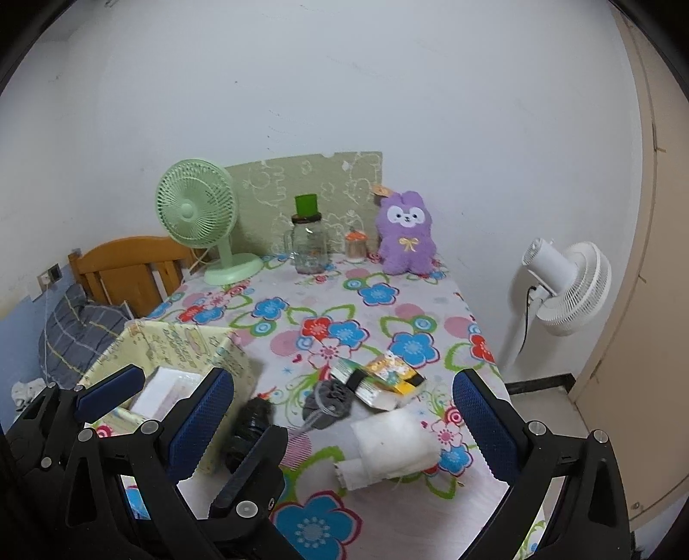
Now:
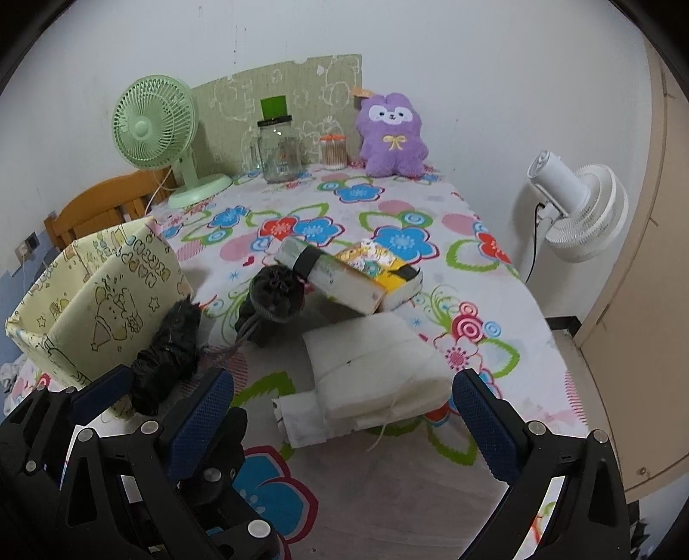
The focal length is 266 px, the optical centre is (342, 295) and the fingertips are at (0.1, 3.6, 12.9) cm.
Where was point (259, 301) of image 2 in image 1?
[323, 403]
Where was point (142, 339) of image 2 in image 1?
[227, 421]
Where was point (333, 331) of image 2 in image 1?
[371, 422]
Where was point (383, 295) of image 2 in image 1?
[401, 398]
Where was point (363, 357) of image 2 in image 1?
[389, 438]
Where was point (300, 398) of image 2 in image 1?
[352, 462]
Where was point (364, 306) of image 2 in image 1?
[389, 407]
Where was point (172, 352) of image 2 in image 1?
[258, 433]
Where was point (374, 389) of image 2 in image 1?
[396, 456]
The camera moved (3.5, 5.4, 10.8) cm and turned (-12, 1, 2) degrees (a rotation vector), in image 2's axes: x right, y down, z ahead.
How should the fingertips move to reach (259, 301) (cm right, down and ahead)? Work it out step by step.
Same point in image 1: (323, 403)
Lens distortion: small
With the camera's turn undone = (323, 403) rotated by (12, -1, -2) degrees = (322, 343)
Disparity in x = 322 − 259 = 63 px
Pixels from centre = 322 − 342 = -20 px
Depth = (focal length × move right − pixels from centre × move ahead) ÷ disparity = (266 × 3.5 − (-20) × 10.8) ÷ 63 = (931 − (-216)) ÷ 63 = 1147 ÷ 63 = 18.2 cm
Right of the camera ≈ -5.9 cm
Down from the camera ≈ 0.4 cm
Offset = (right, down, depth) − fingertips = (-5.9, 0.4, 18.2) − (0.1, 3.6, 12.9) = (-6.0, -3.2, 5.3) cm
Is that point where the fingertips would close? no
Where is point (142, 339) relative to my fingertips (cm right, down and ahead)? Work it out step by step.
Same point in image 1: (227, 421)
Lens distortion: too large to triangulate
Depth ≈ 17.4 cm
Right of the camera ≈ -16.7 cm
Down from the camera ≈ 3.7 cm
Offset = (right, down, depth) − fingertips = (-16.7, 3.7, 17.4) − (0.1, 3.6, 12.9) = (-16.8, 0.1, 4.5) cm
Is that point where the fingertips would close? no
